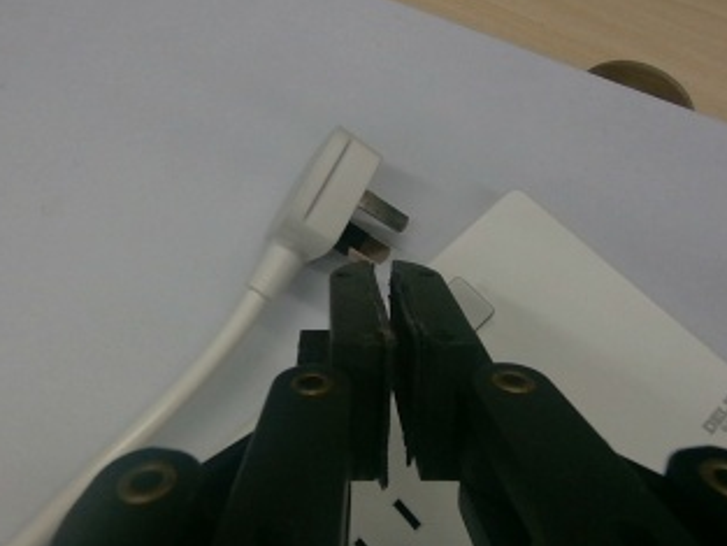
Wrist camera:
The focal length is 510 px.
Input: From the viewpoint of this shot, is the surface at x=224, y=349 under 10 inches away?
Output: Yes.
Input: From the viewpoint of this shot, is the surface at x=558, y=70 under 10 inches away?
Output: Yes.
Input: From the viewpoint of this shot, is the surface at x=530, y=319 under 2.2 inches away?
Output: No.
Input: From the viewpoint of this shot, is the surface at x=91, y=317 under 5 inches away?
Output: No.
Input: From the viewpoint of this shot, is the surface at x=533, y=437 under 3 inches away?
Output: Yes.
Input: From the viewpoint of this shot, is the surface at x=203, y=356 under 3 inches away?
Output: No.
